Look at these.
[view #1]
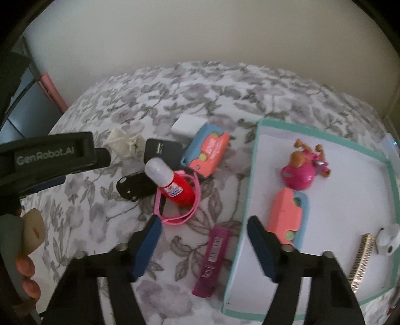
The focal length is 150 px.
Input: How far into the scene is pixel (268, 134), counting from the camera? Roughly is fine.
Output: It's roughly 21 cm from the lens.
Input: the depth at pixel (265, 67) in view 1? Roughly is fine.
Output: Around 33 cm.
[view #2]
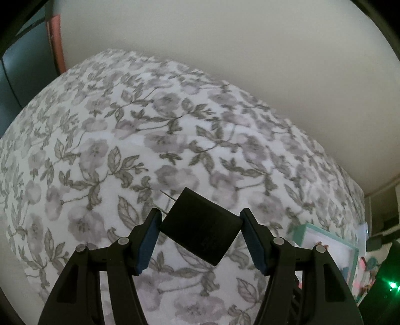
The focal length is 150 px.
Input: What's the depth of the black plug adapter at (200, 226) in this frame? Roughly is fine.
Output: The depth is 10 cm.
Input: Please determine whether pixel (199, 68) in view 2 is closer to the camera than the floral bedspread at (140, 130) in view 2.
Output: No
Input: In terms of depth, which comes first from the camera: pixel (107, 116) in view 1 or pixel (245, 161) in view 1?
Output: It's pixel (245, 161) in view 1.
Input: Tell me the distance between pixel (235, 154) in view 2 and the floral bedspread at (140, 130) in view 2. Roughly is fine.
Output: Around 18 cm.
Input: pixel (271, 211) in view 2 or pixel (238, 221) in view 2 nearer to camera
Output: That would be pixel (238, 221) in view 2.
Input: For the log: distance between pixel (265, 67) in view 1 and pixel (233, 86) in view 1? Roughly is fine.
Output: Around 17 cm, point to point.
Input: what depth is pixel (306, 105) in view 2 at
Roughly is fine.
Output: I'd estimate 35 cm.
